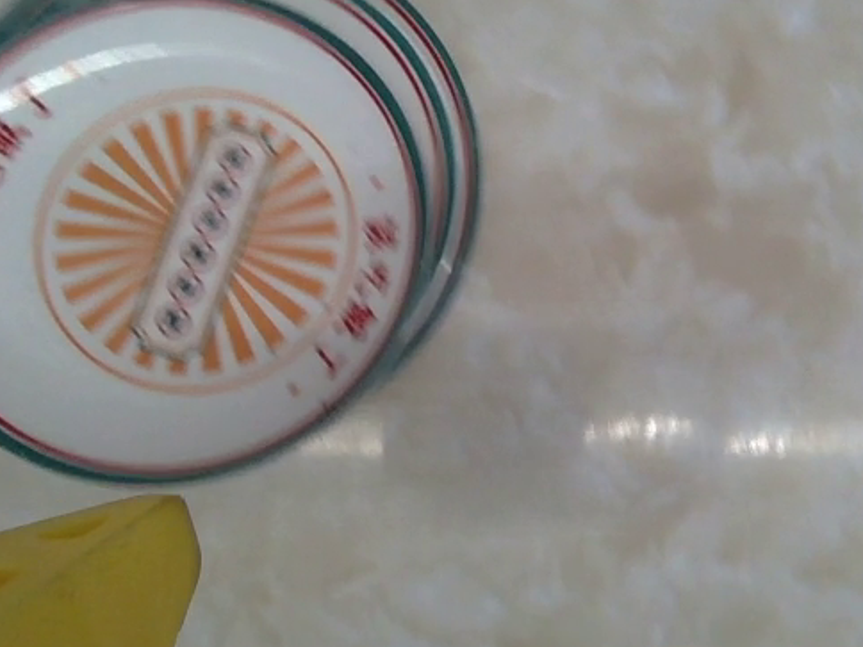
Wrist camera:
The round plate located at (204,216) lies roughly 8.5 inches from the fingertips.
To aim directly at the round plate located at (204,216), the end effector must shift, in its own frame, down.
